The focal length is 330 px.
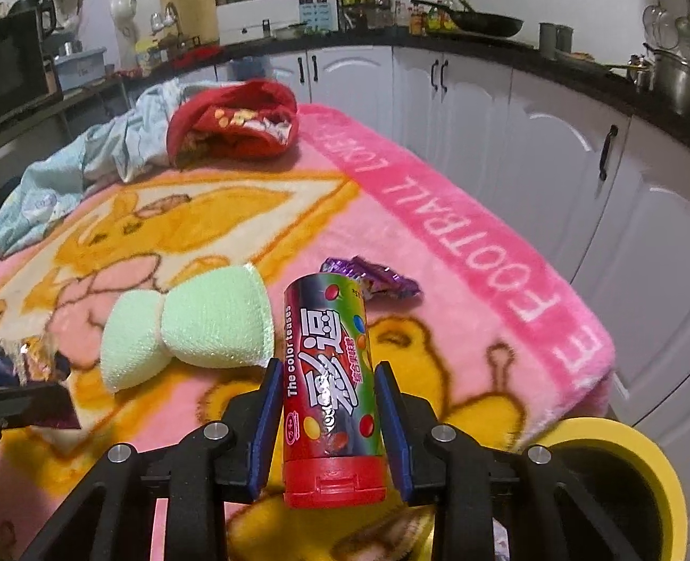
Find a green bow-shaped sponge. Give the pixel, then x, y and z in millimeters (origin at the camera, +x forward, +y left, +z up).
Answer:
(189, 334), at (182, 95, -33)

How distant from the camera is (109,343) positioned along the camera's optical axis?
0.581 ft

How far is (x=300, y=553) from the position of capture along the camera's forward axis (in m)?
0.122

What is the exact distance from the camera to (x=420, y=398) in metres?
0.097

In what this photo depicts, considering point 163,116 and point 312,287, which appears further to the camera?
point 163,116

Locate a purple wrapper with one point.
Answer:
[375, 281]

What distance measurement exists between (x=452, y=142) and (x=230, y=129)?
95.3cm

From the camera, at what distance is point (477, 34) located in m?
0.907

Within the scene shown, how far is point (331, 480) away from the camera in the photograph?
3.29 inches

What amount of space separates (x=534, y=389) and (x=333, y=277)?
0.506 ft

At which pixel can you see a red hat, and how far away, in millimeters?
[231, 121], 388 millimeters

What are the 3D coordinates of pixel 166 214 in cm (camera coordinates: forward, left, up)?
(35.4, 21.9, 8.3)

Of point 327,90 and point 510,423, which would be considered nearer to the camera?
point 510,423

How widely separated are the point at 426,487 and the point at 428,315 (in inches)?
6.80

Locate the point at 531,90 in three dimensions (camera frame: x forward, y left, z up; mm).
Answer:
(635, -485, 489)

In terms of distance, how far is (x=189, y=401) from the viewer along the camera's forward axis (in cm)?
18.1

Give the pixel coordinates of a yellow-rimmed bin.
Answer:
(651, 478)

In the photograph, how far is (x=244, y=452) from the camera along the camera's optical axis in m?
0.071

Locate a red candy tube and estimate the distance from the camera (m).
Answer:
[330, 398], 0.100 m

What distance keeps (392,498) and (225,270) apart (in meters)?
0.187

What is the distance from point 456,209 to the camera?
334 millimetres

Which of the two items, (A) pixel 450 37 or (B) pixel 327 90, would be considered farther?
(B) pixel 327 90
